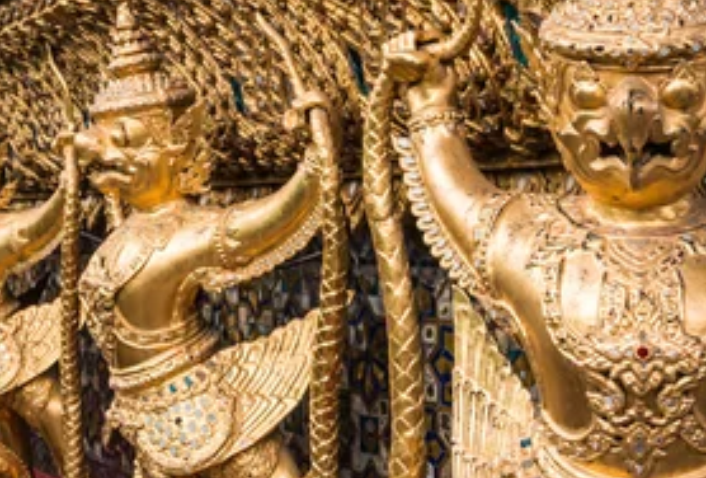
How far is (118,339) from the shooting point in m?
1.15

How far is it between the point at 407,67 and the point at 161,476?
0.49 metres

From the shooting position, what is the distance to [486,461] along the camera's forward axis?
2.80 ft

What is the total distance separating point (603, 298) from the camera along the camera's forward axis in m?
0.71

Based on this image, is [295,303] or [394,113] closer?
[394,113]

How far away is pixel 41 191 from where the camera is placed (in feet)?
7.22

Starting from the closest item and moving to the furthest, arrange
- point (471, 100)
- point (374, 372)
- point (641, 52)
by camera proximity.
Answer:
point (641, 52) < point (471, 100) < point (374, 372)

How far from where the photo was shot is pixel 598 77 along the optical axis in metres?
0.70

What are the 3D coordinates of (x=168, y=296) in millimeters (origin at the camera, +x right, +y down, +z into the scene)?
(-166, 52, 1131)

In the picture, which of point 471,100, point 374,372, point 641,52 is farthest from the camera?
point 374,372

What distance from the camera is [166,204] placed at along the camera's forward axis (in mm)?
1172

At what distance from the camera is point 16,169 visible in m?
2.18

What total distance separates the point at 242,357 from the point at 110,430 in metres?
0.61

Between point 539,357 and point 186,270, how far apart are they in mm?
448

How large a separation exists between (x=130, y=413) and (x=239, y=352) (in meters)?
0.12

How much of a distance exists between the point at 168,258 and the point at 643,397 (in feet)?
1.75

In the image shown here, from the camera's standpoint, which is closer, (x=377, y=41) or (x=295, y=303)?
(x=377, y=41)

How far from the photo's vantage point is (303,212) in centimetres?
107

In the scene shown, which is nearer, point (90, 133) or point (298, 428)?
point (90, 133)

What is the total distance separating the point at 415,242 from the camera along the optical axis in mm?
1160

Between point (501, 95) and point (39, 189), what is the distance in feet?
4.58

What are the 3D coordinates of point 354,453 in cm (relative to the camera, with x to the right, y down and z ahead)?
(0, 23, 131)

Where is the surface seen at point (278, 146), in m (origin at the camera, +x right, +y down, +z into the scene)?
(-0.08, -0.10, 1.36)
